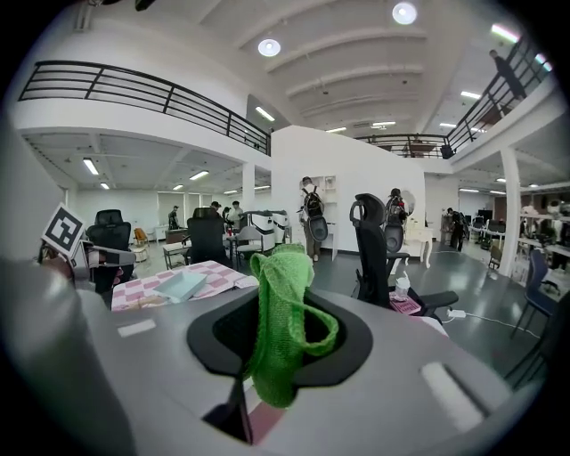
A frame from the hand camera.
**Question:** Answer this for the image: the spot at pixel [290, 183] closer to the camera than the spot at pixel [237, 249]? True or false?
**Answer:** false

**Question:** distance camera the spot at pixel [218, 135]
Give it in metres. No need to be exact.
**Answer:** 2.4 metres

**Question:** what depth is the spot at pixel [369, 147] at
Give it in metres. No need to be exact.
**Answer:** 2.6 metres

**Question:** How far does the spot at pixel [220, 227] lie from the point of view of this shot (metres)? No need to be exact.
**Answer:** 1.8 metres

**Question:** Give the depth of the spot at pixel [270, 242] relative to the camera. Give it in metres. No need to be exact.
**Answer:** 3.0 metres

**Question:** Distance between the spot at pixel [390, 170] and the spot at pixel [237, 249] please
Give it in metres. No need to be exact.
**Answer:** 3.5 metres

